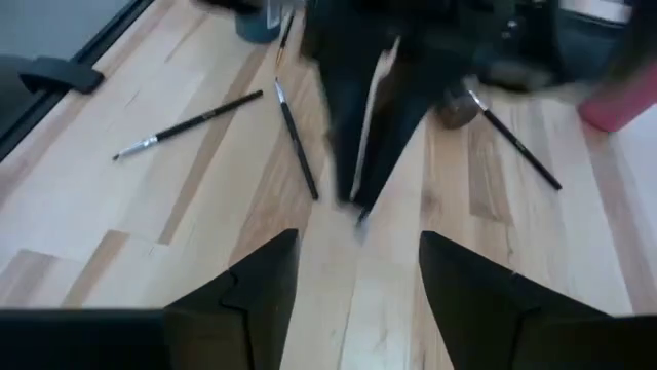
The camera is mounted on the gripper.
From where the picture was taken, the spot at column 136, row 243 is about nine inches away.
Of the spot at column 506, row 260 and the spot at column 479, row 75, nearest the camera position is the spot at column 479, row 75.
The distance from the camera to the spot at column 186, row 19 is fourteen inches.
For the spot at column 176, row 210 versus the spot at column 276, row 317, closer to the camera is the spot at column 276, row 317.
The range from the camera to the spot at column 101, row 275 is nine inches.
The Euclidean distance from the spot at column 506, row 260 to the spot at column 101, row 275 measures twelve inches.
